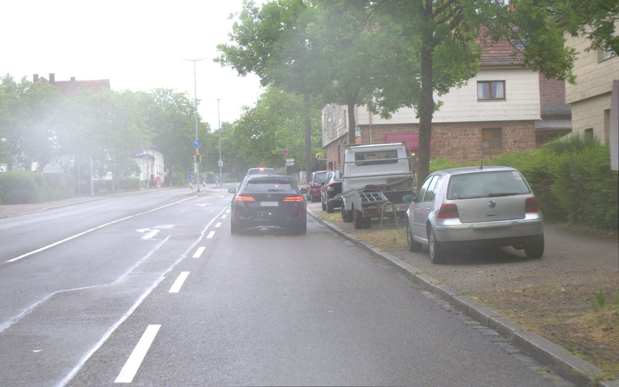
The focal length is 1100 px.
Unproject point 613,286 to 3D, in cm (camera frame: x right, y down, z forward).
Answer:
(352, 111, 1270)

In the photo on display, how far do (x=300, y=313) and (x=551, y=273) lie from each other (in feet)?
13.7

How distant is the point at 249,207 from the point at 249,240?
127 centimetres

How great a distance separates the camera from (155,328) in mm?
10875

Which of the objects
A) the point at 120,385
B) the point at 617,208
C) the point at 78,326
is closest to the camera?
the point at 120,385

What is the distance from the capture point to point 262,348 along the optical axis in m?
9.60

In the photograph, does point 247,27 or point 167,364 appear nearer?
point 167,364

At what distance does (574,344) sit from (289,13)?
85.9 ft

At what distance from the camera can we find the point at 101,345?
9.69m

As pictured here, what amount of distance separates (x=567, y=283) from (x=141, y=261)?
8458 millimetres

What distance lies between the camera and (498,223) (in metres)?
16.4

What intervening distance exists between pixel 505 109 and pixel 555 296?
47562 mm

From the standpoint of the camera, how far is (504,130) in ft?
195

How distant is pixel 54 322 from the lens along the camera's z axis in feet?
36.7

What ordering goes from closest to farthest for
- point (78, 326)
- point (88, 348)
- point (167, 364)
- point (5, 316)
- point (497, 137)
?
1. point (167, 364)
2. point (88, 348)
3. point (78, 326)
4. point (5, 316)
5. point (497, 137)

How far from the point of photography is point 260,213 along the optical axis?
26526 millimetres

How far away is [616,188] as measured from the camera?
19486mm

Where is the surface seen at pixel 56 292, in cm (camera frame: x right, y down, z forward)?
(-322, 131, 1417)

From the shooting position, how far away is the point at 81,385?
316 inches

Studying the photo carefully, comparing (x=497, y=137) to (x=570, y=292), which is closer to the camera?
(x=570, y=292)

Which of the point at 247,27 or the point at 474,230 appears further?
the point at 247,27

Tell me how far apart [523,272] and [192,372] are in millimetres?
7943

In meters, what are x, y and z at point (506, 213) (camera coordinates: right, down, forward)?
(2.94, 0.34, 16.31)
